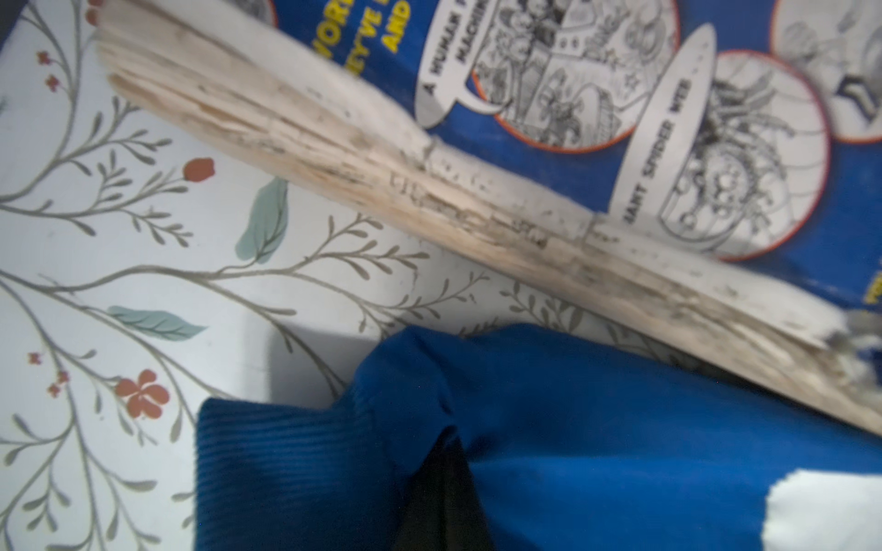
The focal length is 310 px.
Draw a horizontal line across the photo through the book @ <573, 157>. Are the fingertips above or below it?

The fingertips appear below the book @ <573, 157> in the photo.

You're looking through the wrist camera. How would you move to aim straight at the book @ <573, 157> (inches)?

Roughly 1.1 inches right and 3.1 inches up.

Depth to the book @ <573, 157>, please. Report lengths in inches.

It's about 2.5 inches away.

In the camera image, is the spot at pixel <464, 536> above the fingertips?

No.

